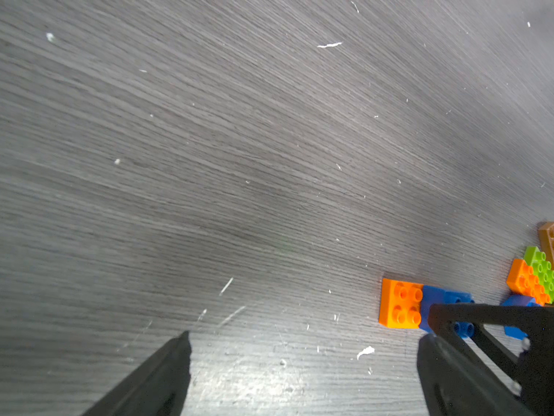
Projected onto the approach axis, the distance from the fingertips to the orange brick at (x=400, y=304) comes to 8 cm.
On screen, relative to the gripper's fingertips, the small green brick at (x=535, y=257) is higher.
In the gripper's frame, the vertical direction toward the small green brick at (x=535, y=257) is down.
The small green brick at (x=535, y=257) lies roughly 34 cm from the fingertips.
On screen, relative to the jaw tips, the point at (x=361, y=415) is lower.
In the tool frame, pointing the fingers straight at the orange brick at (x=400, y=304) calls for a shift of 8 cm right and 5 cm down.
